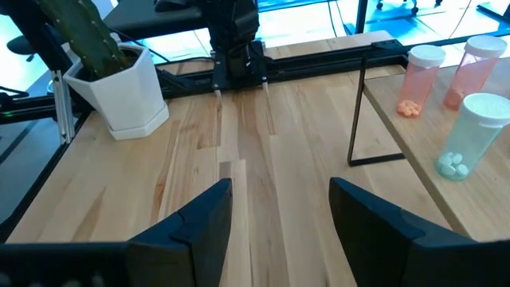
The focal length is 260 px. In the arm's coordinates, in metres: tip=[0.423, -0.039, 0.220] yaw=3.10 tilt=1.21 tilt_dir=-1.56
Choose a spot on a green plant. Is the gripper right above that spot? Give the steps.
Green plant: at (88, 38)
Going straight down, the gripper lands: below the picture
Error right in the picture ~ -0.280 m
Error up in the picture ~ 0.327 m
Picture right, in the arm's axes = (cos(yaw), sin(yaw)) = (cos(3.10), sin(3.10)) = (-0.999, 0.042)
Picture up, in the arm's axes = (-sin(yaw), cos(yaw)) = (-0.042, -0.999)
Move = error right * picture right + error up * picture up = -0.280 * (-0.999, 0.042) + 0.327 * (-0.042, -0.999) = (0.266, -0.338) m
Goal = tip + move = (0.423, -0.039) + (0.266, -0.338) = (0.689, -0.377) m
Length of the move = sqrt(0.266**2 + (-0.338)**2) = 0.430 m
Lined up (within 0.02 m)? 0.430 >= 0.02, so no
